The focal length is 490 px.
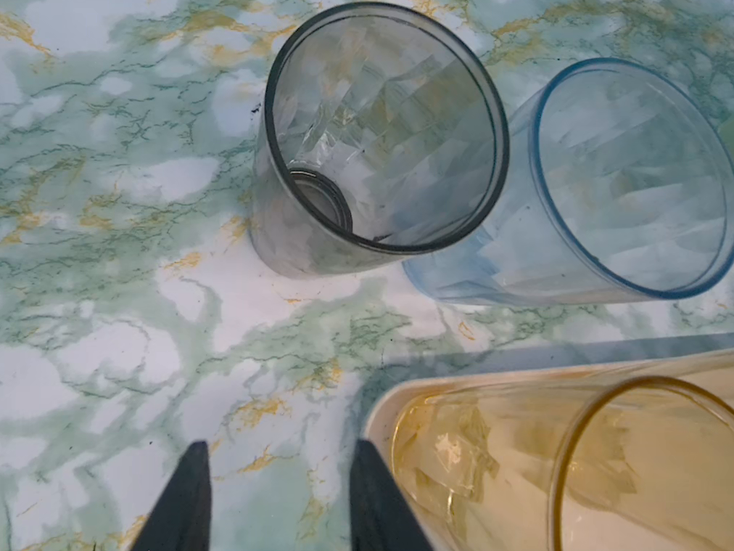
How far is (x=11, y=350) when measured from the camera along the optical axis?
22.8cm

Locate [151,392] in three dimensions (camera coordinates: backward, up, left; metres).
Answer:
(-0.252, -0.057, 0.114)

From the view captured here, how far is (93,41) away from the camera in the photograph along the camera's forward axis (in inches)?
10.24

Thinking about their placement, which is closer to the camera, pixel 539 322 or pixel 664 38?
pixel 539 322

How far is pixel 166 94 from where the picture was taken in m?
0.273

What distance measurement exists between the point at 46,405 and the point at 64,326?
37mm

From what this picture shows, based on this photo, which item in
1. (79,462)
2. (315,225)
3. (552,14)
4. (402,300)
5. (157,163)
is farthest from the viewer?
(552,14)

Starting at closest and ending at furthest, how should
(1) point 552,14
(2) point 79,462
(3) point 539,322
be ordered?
(2) point 79,462
(3) point 539,322
(1) point 552,14

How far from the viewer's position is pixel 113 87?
26.1 cm

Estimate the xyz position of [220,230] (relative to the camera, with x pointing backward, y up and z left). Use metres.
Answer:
(-0.275, 0.025, 0.086)

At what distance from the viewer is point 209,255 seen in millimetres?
271

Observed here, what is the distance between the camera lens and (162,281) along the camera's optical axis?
0.260m

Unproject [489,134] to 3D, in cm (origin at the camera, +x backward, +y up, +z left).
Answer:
(-18.3, 4.9, -4.2)

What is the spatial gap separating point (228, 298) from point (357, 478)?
0.650ft

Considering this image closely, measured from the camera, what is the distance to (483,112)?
0.183 m

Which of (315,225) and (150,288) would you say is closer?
(315,225)

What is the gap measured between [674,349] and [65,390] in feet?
1.225

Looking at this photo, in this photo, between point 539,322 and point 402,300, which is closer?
point 402,300

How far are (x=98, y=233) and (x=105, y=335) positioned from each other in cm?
5.2

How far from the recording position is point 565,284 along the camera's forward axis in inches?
7.76

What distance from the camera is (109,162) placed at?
0.839 feet

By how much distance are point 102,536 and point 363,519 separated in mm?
216

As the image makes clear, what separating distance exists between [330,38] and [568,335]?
252 millimetres
